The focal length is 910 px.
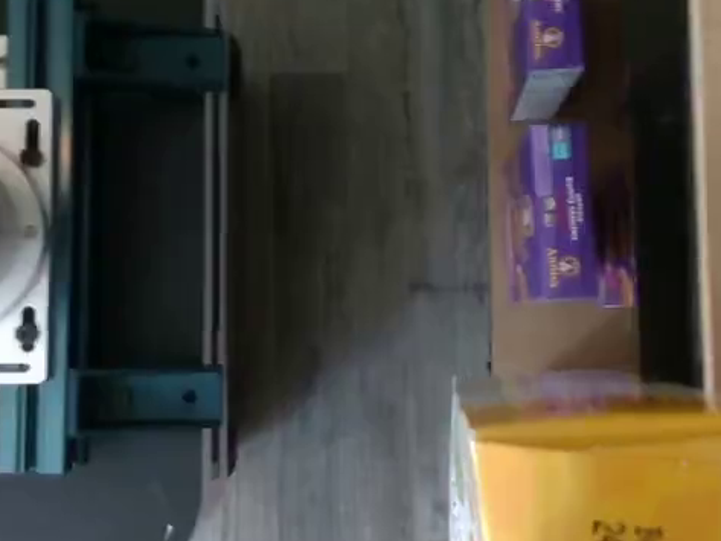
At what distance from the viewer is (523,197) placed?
75.8 centimetres

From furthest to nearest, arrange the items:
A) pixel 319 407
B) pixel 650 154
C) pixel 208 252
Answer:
pixel 319 407 → pixel 208 252 → pixel 650 154

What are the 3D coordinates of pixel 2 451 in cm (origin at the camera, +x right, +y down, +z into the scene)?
(-22.5, 11.4, 59.6)

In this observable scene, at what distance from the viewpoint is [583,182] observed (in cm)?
70.9

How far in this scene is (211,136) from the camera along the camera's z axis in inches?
26.72

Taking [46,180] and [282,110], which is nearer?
[46,180]

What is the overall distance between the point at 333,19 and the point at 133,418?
54.6cm

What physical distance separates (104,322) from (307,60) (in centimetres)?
44.9

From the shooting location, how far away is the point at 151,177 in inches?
26.62

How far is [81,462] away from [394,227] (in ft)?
1.52

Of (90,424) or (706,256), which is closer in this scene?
(706,256)

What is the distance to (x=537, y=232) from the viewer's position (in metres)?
0.71

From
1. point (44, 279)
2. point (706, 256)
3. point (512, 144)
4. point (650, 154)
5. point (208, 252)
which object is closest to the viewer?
point (706, 256)

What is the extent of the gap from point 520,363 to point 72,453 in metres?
0.46

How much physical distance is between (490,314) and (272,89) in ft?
1.13

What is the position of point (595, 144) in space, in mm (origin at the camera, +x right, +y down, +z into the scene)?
(236, -127, 913)

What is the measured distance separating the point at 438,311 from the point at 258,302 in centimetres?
19.3

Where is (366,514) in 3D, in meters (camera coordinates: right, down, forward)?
(0.007, 0.255, 0.970)

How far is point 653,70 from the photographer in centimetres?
30.3

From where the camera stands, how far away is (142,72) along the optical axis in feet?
2.12

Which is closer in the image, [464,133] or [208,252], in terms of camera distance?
[208,252]

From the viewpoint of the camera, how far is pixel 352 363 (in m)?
0.98

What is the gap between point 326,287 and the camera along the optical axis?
989mm
